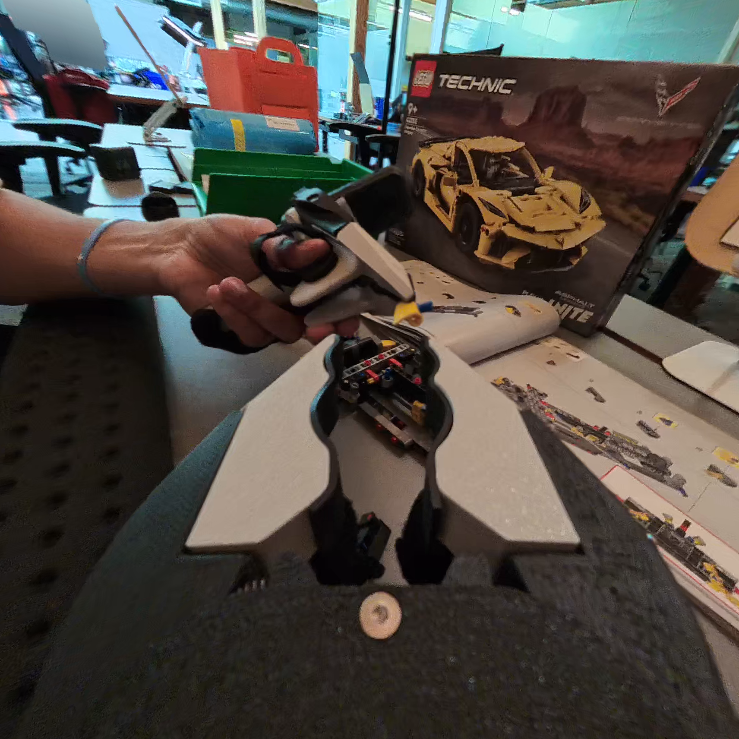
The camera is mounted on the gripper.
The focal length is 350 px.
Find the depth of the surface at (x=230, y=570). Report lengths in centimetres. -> 6.0 centimetres.
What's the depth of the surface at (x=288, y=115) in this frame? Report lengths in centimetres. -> 128.1 centimetres.
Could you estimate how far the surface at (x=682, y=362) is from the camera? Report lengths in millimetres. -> 396 millimetres.
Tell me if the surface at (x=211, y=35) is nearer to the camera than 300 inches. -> Yes.
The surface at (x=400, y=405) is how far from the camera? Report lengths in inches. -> 11.6 inches.
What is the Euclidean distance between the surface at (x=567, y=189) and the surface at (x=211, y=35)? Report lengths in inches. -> 265.9 inches.
